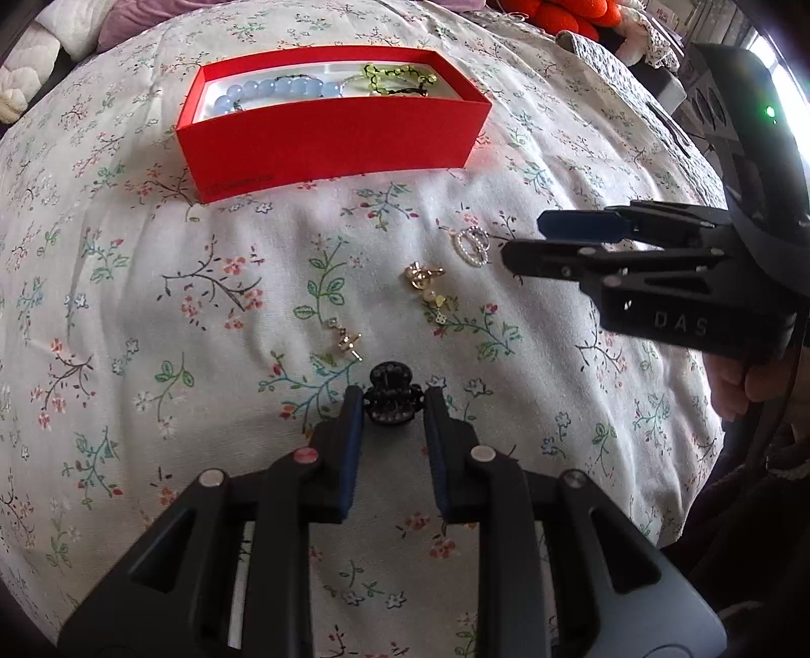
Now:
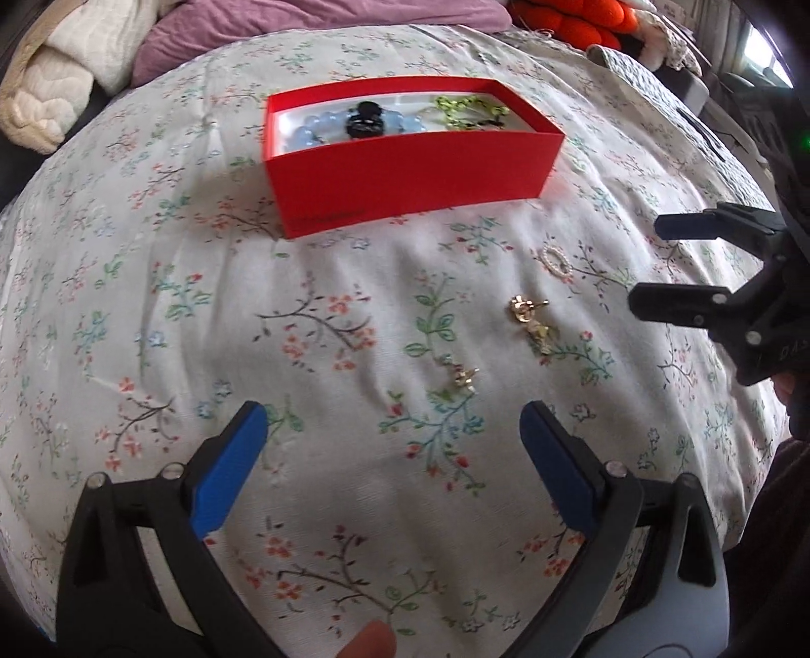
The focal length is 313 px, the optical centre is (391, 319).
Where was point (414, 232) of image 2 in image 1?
[318, 197]
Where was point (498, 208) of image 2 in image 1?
[412, 176]
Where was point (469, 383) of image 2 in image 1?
[351, 348]
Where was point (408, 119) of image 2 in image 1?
[329, 86]
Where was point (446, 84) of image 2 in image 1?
[383, 54]
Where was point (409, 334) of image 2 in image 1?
[299, 296]
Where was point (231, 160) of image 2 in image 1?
[166, 128]
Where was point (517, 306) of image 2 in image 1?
[413, 273]
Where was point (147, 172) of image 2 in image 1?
[92, 141]
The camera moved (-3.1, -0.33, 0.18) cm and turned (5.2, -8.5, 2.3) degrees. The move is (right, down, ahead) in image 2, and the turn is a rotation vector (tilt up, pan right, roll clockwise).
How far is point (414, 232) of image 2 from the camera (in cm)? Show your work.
In image 1: (318, 197)
Lens distortion: too large to triangulate
Depth by eye: about 17.1 cm
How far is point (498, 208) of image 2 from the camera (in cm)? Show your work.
In image 1: (412, 176)
Lens distortion: too large to triangulate
Depth by eye: about 18.3 cm
